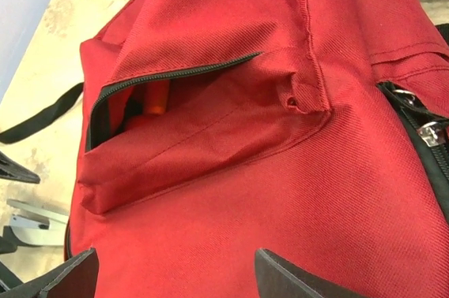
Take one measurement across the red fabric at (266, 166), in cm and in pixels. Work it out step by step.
True size ≈ 22.9 cm
Opposite edges: (77, 166), (422, 166)
Size in pixels = 422 - 77 = 345 px
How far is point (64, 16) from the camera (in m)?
0.620
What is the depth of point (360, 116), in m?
0.187
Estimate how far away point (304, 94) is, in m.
0.197
